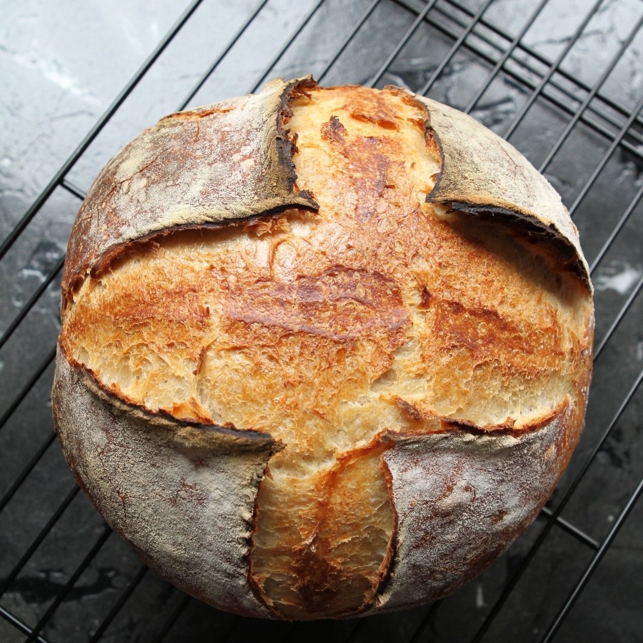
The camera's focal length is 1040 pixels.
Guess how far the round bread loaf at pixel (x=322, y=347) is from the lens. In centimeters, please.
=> 40.5cm
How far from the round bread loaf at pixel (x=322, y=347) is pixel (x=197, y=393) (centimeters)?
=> 5.3cm
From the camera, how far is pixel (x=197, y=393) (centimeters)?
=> 40.9cm
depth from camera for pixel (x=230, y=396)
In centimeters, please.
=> 40.7cm
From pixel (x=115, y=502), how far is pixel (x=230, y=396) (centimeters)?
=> 7.8cm
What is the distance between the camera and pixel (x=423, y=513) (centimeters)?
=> 41.6cm
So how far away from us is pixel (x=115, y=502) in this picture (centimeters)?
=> 44.0cm
